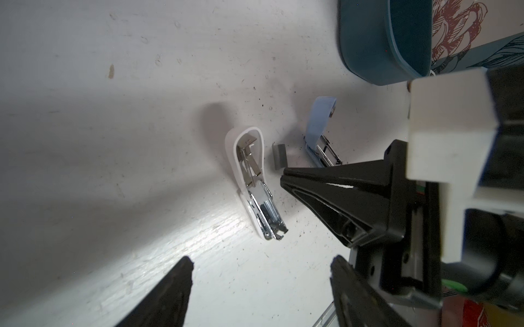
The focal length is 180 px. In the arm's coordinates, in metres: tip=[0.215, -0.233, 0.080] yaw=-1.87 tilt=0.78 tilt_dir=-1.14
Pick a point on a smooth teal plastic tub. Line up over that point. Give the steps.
Smooth teal plastic tub: at (384, 35)
Spot straight below the gripper: (208, 228)
Error right in the picture: about 0.173 m
Error up in the picture: about 0.181 m
Picture right, in the arm's axes = (cos(yaw), sin(yaw)) = (cos(-1.87), sin(-1.87)) = (-0.295, -0.956)
Picture up, in the arm's axes = (-sin(yaw), cos(yaw)) = (0.956, -0.295)
Move = error right * picture right + error up * picture up = 0.173 * (-0.295, -0.956) + 0.181 * (0.956, -0.295) = (0.122, -0.219) m
Target = tip + move = (0.215, -0.233) + (0.122, -0.219) = (0.337, -0.452) m
Length of the move = sqrt(0.122^2 + (-0.219)^2) = 0.251 m
Lined up to begin with (within 0.02 m)? 0.251 >= 0.02, so no
